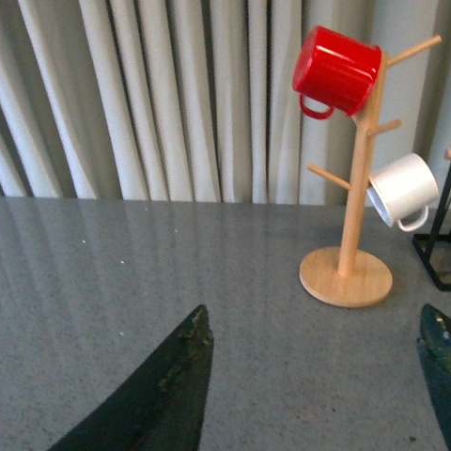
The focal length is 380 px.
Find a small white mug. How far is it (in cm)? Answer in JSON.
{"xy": [404, 191], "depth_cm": 43.9}
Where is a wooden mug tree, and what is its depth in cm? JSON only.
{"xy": [349, 188], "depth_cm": 45.1}
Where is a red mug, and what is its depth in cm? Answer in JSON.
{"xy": [338, 70], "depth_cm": 35.9}
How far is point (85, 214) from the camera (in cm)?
67.0
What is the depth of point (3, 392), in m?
0.354
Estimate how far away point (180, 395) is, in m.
0.076
